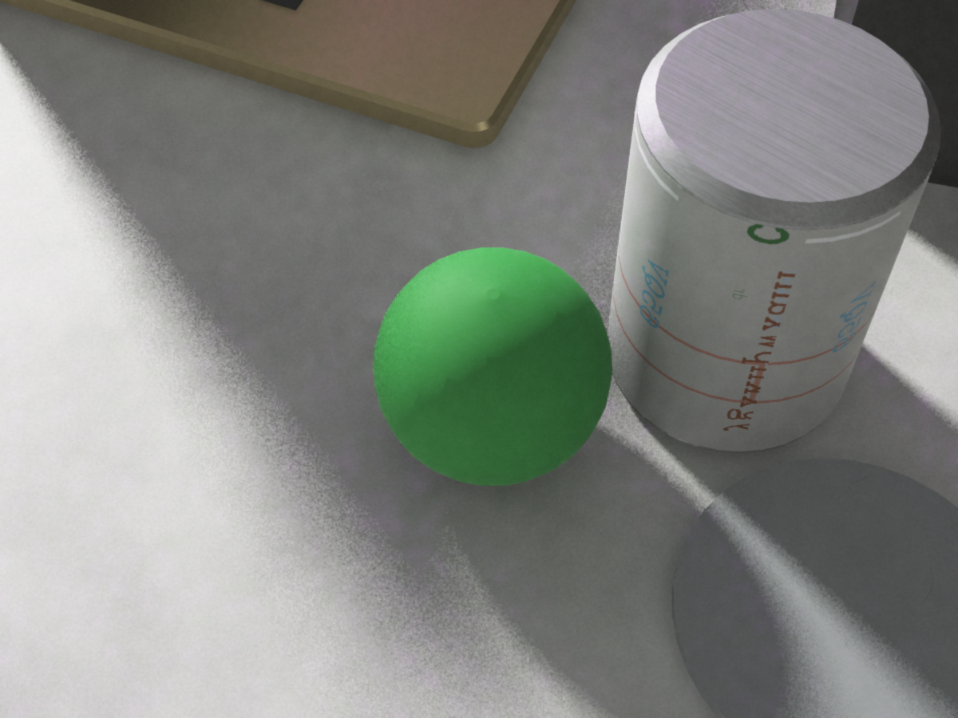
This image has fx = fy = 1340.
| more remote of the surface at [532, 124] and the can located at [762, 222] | The surface at [532, 124]. |
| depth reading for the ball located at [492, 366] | 34 cm. |
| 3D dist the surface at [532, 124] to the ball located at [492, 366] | 16 cm. |
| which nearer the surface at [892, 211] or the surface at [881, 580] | The surface at [892, 211]. |
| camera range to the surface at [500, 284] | 35 cm. |
